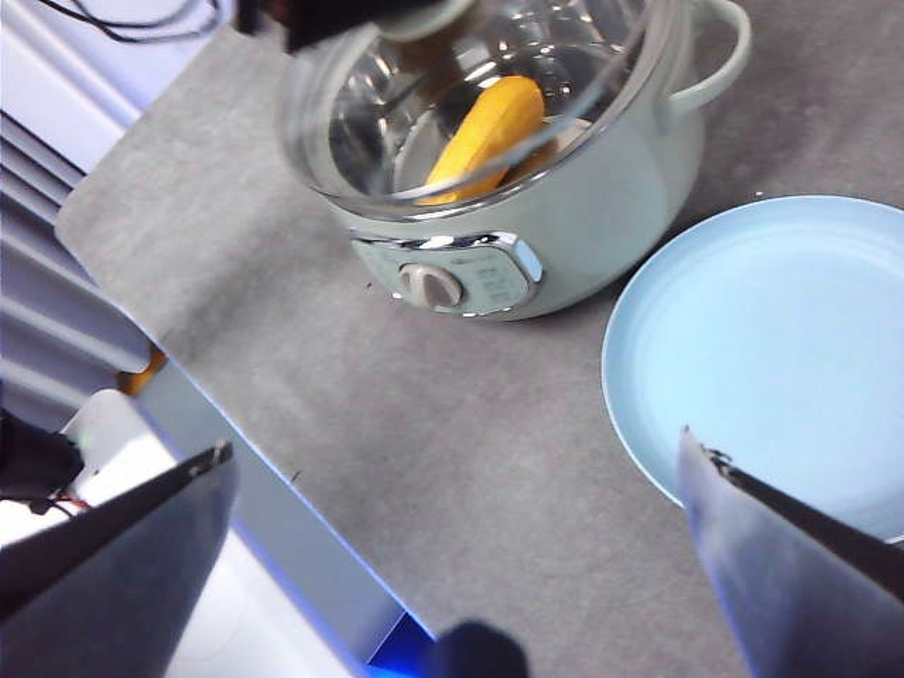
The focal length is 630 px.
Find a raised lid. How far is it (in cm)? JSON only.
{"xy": [353, 126], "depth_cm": 43.1}
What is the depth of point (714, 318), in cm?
38.3
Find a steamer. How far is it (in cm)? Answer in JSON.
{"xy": [595, 213], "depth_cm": 34.5}
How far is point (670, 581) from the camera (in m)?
0.337
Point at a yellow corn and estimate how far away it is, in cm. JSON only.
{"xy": [482, 136], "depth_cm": 41.0}
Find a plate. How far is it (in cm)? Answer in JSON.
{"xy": [771, 353], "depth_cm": 36.0}
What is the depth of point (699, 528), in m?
0.123
